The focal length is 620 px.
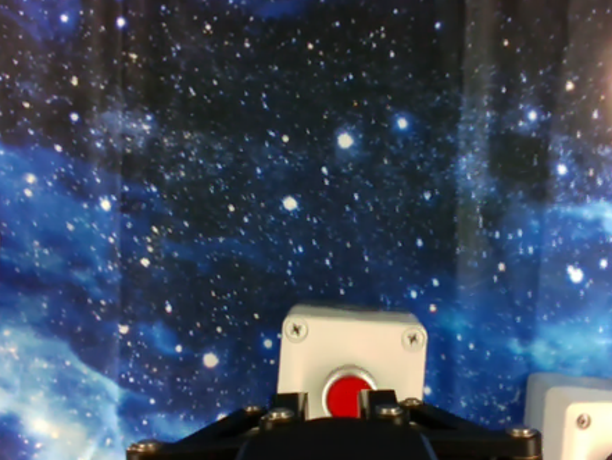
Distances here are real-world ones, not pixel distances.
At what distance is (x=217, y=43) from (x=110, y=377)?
225 millimetres

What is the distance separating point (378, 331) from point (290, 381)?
0.052m

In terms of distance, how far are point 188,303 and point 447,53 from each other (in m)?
0.231

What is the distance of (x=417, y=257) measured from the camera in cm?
40.0

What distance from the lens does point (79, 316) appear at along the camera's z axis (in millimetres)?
412

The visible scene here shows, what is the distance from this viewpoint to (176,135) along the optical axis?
1.343 ft

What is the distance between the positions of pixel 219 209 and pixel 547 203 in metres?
0.211

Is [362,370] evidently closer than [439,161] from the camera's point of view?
Yes

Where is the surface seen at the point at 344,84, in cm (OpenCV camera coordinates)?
(2.5, -9.3, 40.3)

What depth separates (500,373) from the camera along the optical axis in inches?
15.64

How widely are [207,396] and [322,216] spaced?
5.44 inches

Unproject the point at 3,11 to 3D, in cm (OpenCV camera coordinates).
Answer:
(-19.3, -13.9, 41.5)

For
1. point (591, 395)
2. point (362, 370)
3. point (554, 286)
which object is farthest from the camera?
point (554, 286)

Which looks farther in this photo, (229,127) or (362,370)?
(229,127)

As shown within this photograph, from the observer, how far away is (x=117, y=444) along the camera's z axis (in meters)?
0.410

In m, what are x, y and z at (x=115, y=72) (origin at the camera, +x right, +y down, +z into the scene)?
(-0.121, -0.100, 0.411)

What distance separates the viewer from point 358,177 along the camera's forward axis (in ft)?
1.321

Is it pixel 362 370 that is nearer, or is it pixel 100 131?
pixel 362 370

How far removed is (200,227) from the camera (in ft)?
1.338

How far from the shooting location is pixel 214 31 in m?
0.408

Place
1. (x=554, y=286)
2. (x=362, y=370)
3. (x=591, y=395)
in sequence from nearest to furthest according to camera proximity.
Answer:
(x=362, y=370), (x=591, y=395), (x=554, y=286)

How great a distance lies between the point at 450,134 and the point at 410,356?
0.506 feet

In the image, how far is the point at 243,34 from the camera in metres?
0.407
